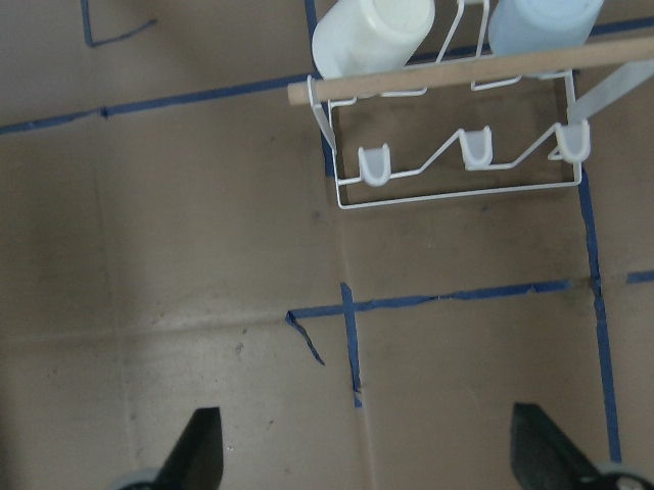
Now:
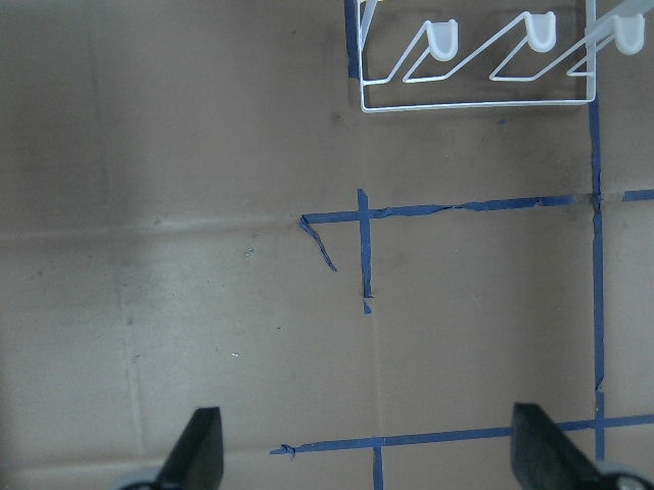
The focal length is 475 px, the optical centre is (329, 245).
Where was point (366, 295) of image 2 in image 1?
[356, 388]
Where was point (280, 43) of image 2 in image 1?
[260, 149]
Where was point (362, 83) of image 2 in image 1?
[337, 182]
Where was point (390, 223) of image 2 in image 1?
[376, 315]
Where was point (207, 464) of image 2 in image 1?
on the gripper
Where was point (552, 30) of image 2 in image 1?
[488, 146]
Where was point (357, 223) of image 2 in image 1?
[342, 316]
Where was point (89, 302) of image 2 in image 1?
[97, 398]
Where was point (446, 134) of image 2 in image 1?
[426, 224]
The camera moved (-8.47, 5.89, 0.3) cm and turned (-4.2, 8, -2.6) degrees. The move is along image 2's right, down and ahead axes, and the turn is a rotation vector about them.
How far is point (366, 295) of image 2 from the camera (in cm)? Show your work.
Match in image 1: (356, 388)
Lens distortion: small
With the camera's turn undone = (356, 388) rotated by (4.2, -8, 2.6) degrees = (284, 351)
Shift in x = 284 - 366 = -82 px
Pixels from centre = 284 - 329 = -45 px
Depth = (focal length * move right - pixels from centre * move ahead) / shift = (475 * (-8.47) - (-45) * 0.3) / (-82) = (-4023.25 - (-13.5)) / (-82) = -4009.75 / (-82) = 48.9 cm
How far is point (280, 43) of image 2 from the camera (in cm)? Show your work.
Match in image 1: (260, 149)
Lens distortion: small
With the camera's turn undone = (260, 149) rotated by (4.2, -8, 2.6) degrees = (194, 104)
Shift in x = 194 - 280 = -86 px
Pixels from centre = 194 - 329 = -135 px
Depth = (focal length * move right - pixels from centre * move ahead) / shift = (475 * (-8.47) - (-135) * 0.3) / (-86) = (-4023.25 - (-40.5)) / (-86) = -3982.75 / (-86) = 46.3 cm
